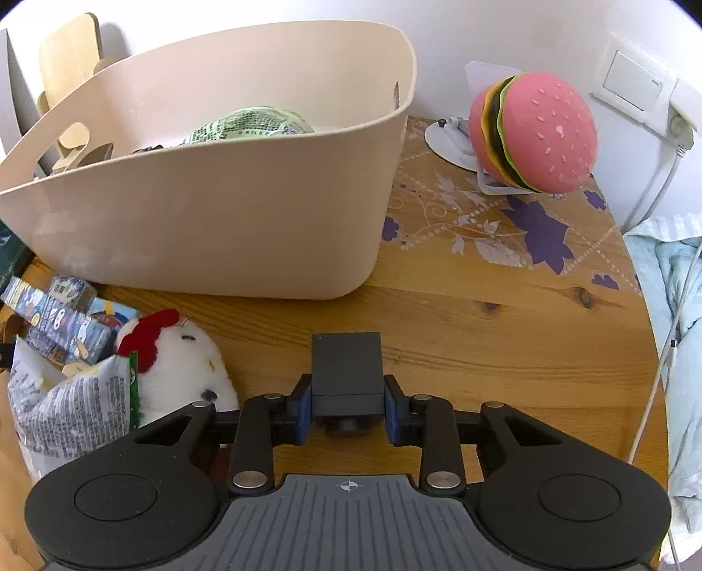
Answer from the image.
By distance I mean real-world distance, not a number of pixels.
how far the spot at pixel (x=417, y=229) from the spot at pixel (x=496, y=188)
87 mm
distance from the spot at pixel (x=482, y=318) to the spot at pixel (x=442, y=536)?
169 mm
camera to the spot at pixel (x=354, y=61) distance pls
209 mm
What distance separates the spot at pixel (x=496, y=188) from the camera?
239 mm
